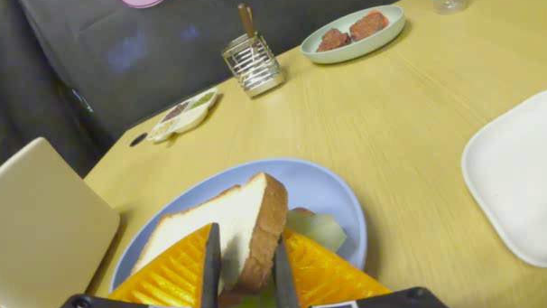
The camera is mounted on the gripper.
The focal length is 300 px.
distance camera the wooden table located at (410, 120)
26.8 cm.

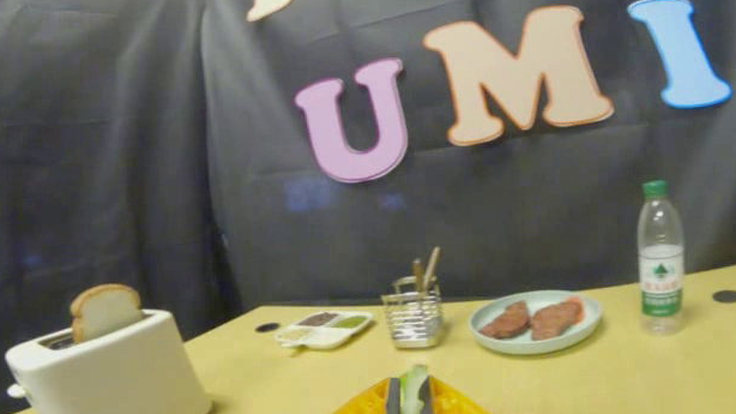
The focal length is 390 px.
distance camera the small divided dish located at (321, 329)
68.9 cm.

